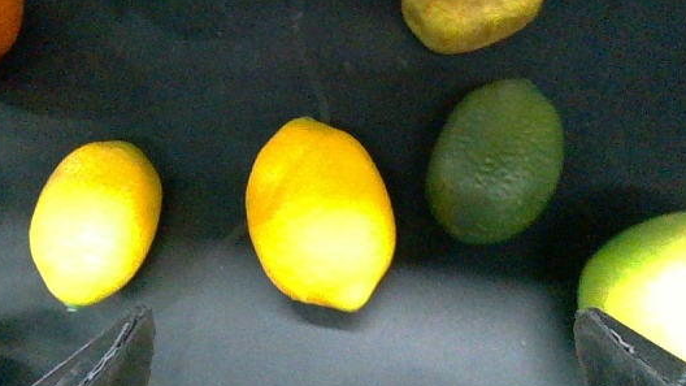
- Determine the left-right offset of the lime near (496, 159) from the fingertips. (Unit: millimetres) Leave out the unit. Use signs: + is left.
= -66
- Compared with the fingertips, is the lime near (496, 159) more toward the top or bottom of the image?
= Top.
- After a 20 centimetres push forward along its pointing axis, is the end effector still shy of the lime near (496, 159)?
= No.
